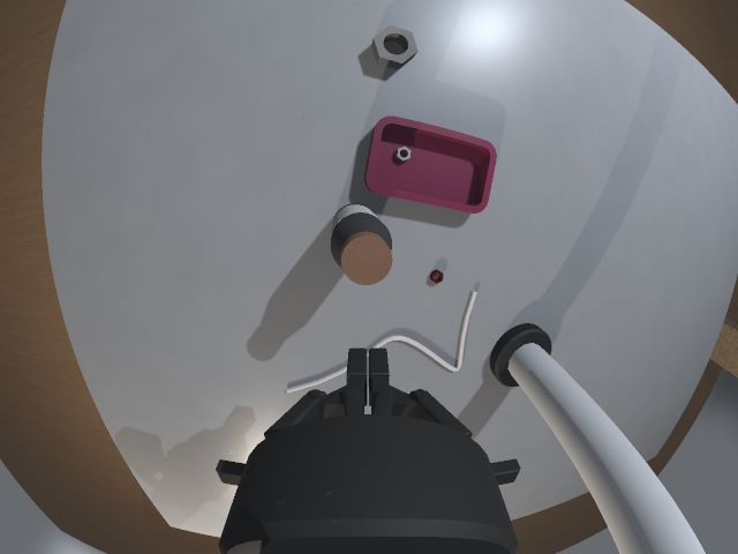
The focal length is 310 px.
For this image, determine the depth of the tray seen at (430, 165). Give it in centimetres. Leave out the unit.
29.8
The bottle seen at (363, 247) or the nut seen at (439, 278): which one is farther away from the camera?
nut
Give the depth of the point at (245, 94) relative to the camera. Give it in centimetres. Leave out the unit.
26.0
